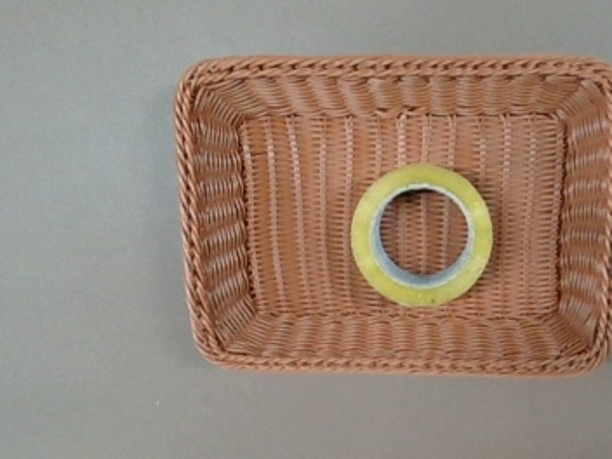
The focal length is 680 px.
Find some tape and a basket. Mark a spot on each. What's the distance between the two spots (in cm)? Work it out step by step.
Tape: at (411, 289), depth ≈ 54.8 cm
Basket: at (284, 136), depth ≈ 57.2 cm
Gap across the image ≈ 17.0 cm
Depth gap = 57.2 - 54.8 = 2.4 cm
Total distance = √(gap across the image² + depth gap²) = √(17.0² + 2.4²) = 17.2 cm
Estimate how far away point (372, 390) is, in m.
0.623
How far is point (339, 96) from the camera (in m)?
0.538
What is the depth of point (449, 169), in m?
0.569
